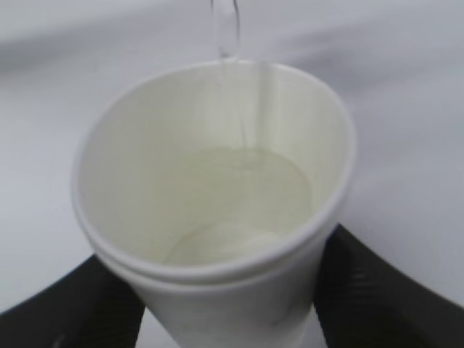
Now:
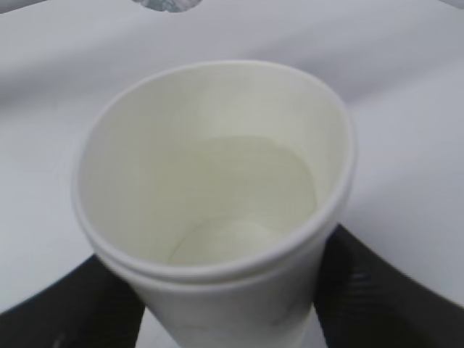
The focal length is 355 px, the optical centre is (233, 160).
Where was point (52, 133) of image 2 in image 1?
[90, 95]
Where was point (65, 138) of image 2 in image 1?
[103, 101]
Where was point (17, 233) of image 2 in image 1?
[52, 190]
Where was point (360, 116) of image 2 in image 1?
[409, 109]
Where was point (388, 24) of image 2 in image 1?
[445, 15]
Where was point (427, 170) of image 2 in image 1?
out of view
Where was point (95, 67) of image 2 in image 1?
[135, 33]
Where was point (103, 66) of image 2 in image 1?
[143, 32]
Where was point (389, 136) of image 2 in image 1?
[439, 133]
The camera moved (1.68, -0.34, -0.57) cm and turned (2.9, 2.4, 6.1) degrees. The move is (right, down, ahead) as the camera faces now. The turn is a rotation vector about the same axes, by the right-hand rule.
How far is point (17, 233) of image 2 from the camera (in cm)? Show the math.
In image 1: (52, 190)
Lens distortion: small
With the camera's turn undone = (52, 190) rotated by (-2.9, -2.4, -6.1) degrees = (37, 230)
Disparity in x = 37 - 17 = 20 px
Pixels from centre = 37 - 233 = -196 px
Depth = (focal length * move right - pixels from centre * move ahead) / disparity = (355 * 1.68 - (-196) * (-0.57)) / 20 = (596.4 - 111.72) / 20 = 484.68 / 20 = 24.2 cm
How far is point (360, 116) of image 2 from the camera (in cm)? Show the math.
In image 1: (409, 109)
Lens distortion: small
With the camera's turn undone = (409, 109) rotated by (-2.9, -2.4, -6.1) degrees = (384, 111)
Disparity in x = 384 - 360 = 24 px
Pixels from centre = 384 - 233 = 151 px
Depth = (focal length * move right - pixels from centre * move ahead) / disparity = (355 * 1.68 - 151 * (-0.57)) / 24 = (596.4 - (-86.07)) / 24 = 682.47 / 24 = 28.4 cm
